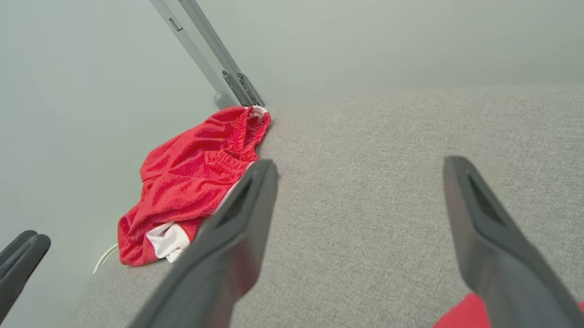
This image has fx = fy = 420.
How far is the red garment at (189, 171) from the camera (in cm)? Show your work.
Physical size ≈ 23.9 cm
Edges: (120, 258), (243, 106)
Apparent size = √((243 - 120)² + (258 - 106)²) = 196 px
Depth = focal length × physical size / apparent size = 420 × 23.9 / 196 = 51.2 cm
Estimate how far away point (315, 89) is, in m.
1.064
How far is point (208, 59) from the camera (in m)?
1.092
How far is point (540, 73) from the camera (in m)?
0.702
